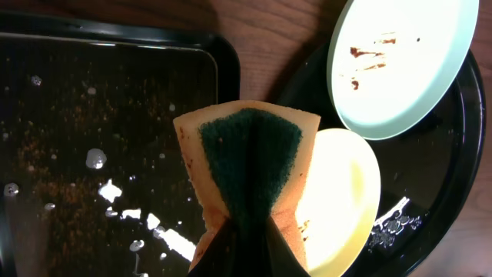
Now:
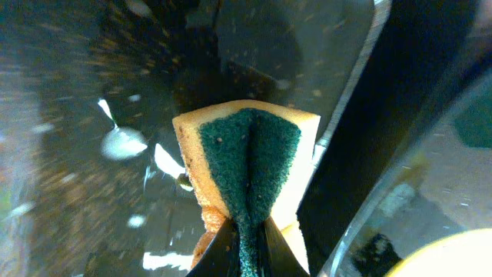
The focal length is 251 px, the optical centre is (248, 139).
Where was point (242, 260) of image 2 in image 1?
moved
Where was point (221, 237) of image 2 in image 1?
on the gripper
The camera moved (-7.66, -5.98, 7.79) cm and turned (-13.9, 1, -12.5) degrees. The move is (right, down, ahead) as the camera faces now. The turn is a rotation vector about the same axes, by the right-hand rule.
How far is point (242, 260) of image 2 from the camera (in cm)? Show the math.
Same point in image 1: it moved, so can't triangulate
Estimated depth ≈ 8.1 cm
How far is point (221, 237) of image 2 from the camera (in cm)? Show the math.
Same point in image 1: it moves with the camera, so can't triangulate
Estimated depth ≈ 7.2 cm
